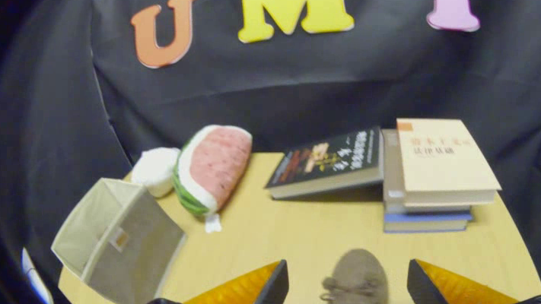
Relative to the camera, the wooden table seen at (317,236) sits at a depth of 41.9 centimeters.
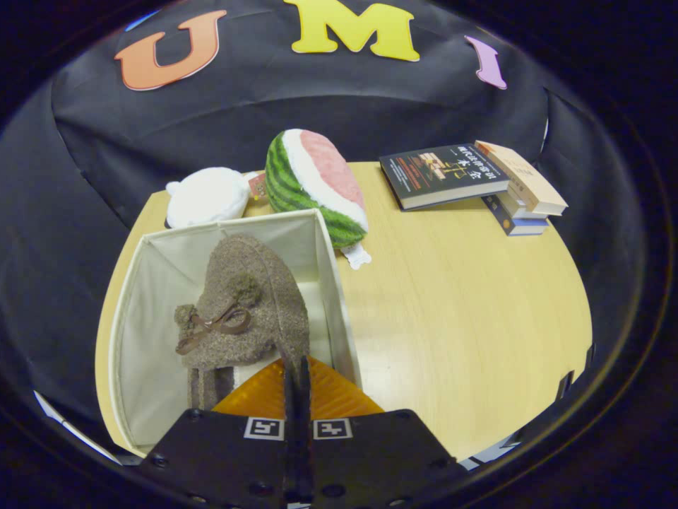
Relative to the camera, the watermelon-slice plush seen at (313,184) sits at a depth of 30.4 centimeters.
